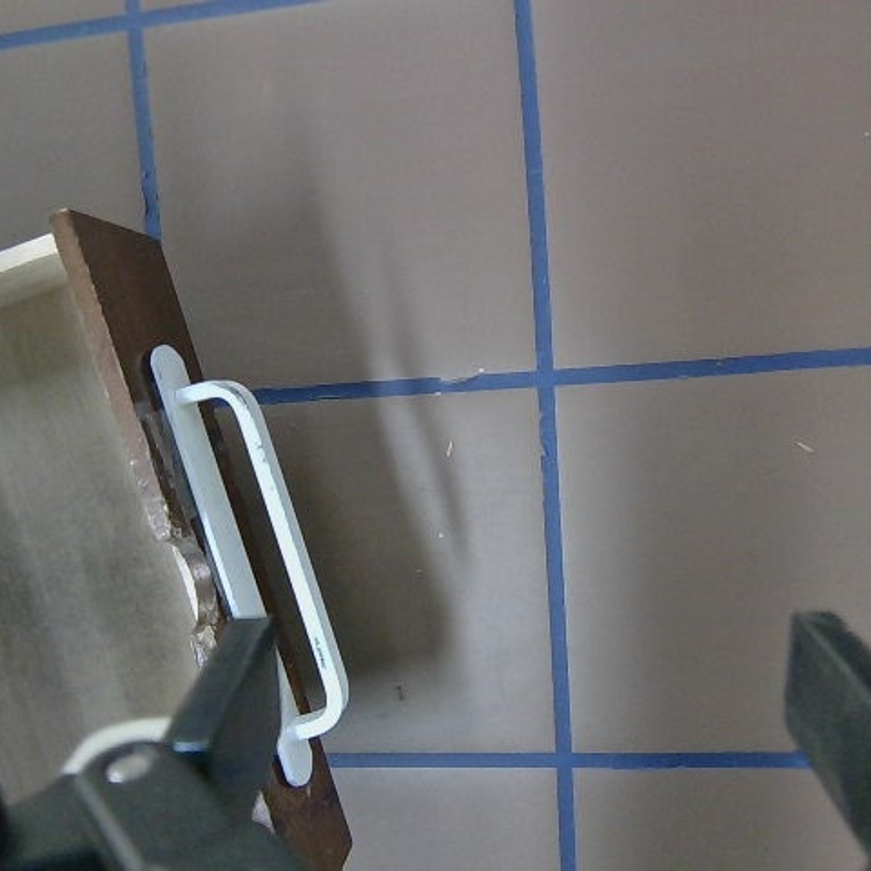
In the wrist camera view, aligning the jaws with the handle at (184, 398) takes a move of 14.0cm to the left and 1.0cm up.
